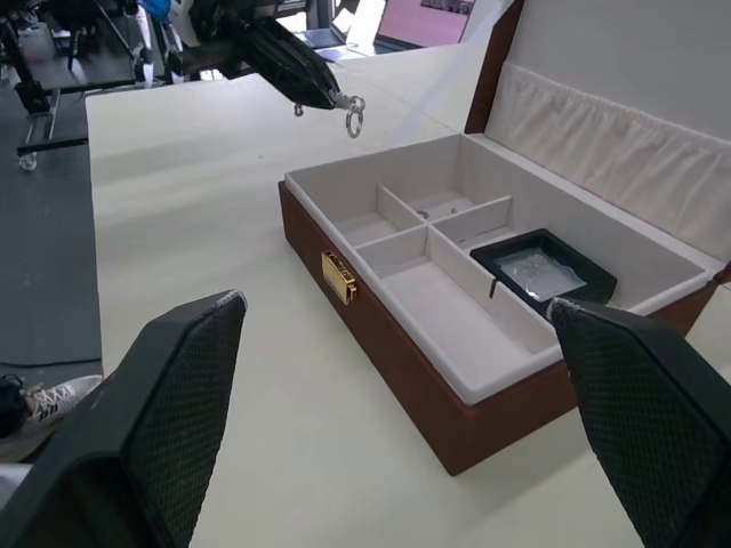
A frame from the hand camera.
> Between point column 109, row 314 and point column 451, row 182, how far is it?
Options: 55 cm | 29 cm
29 cm
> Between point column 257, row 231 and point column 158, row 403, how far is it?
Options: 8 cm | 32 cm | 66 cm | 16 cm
32 cm
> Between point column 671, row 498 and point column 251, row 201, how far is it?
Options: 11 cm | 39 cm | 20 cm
39 cm
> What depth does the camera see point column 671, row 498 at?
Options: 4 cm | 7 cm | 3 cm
7 cm
